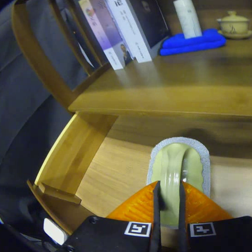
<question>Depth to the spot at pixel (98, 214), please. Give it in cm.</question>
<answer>23.1</answer>
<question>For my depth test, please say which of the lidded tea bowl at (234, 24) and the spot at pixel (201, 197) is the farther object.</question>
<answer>lidded tea bowl at (234, 24)</answer>
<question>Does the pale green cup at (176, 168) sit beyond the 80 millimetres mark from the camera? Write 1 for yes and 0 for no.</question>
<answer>1</answer>
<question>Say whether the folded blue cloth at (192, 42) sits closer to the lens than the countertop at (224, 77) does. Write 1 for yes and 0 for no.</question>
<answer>0</answer>
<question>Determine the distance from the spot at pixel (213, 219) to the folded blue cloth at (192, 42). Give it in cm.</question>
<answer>31.1</answer>
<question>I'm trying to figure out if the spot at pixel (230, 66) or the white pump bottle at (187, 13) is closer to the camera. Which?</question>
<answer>spot at pixel (230, 66)</answer>
